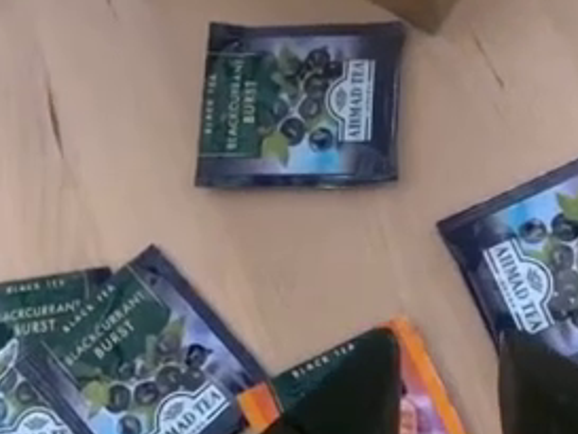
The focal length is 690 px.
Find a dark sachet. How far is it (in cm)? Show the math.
Location: (301, 81)
Edges: (202, 105), (396, 105)
Size in pixels = 396 − 202 = 194 px
Actual size ≈ 7.4 cm
Depth = focal length × actual size / size in pixels = 690 × 7.4 / 194 = 26.3 cm
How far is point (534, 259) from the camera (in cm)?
23.5
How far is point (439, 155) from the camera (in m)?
0.250
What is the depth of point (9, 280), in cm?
26.3
